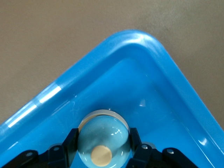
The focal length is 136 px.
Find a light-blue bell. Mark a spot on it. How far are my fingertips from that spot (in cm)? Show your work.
Where the fingertips would meet: pixel (103, 133), depth ≈ 16.4 cm
Light-blue bell: pixel (103, 137), depth ≈ 12.8 cm
Ahead = object depth - fingertip depth = 12.8 - 16.4 = -3.6 cm
Right of the fingertips ≈ 0.2 cm
Down from the fingertips ≈ -1.0 cm
Distance = sqrt(ahead^2 + right^2 + down^2) = sqrt((-3.6)^2 + 0.2^2 + (-1.0)^2) = 3.7 cm
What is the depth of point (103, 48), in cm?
12.2
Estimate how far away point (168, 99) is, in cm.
15.6
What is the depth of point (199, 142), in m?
0.160
